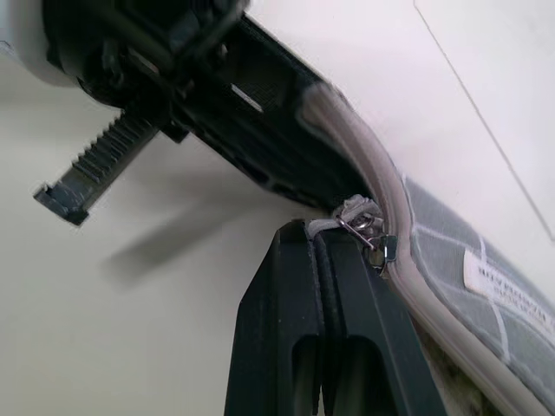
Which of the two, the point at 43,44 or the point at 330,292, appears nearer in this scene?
the point at 330,292

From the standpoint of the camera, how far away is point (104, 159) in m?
0.099

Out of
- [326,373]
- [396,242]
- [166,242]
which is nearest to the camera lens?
[326,373]

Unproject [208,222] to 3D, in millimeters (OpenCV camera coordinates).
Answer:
(-25, 6, 134)

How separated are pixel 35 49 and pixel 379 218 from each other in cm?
11.0

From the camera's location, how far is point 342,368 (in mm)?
60

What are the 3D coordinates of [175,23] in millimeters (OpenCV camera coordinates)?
(-23, -44, 81)

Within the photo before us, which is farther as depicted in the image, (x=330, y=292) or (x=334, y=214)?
(x=334, y=214)

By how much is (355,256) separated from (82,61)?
0.095 metres

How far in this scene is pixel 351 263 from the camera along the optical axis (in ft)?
0.227

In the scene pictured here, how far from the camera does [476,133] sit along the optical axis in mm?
245

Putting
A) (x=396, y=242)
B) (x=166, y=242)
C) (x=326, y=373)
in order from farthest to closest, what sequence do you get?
(x=166, y=242)
(x=396, y=242)
(x=326, y=373)

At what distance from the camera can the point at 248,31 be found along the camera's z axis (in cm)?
9.7

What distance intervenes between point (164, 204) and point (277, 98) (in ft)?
0.200

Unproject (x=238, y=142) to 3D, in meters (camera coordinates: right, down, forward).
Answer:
(-0.011, -0.021, 0.110)

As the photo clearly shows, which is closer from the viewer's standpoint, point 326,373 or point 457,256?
point 326,373

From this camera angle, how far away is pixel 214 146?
118mm

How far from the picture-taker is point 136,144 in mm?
104

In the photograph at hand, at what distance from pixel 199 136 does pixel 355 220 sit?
61mm

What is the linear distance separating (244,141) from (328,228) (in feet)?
0.149

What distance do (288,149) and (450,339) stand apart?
0.217 feet

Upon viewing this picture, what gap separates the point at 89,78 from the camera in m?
0.103

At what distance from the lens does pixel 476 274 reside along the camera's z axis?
9.3 centimetres
